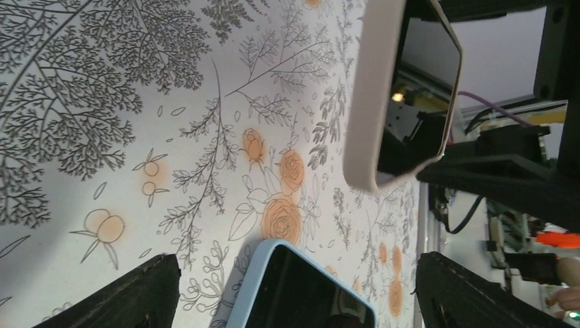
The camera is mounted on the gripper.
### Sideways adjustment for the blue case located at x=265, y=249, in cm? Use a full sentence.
Compared with the fingertips, the blue case located at x=265, y=249 sits off to the side by 1.8 cm to the left.

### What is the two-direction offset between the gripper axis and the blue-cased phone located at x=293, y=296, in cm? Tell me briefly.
Shift 0.1 cm to the left and 7.7 cm down.

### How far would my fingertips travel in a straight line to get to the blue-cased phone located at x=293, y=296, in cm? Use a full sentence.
The separation between the fingertips and the blue-cased phone located at x=293, y=296 measures 9.6 cm.

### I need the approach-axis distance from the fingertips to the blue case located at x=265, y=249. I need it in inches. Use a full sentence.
Looking down the gripper's axis, the fingertips are behind the blue case located at x=265, y=249 by 2.4 in.

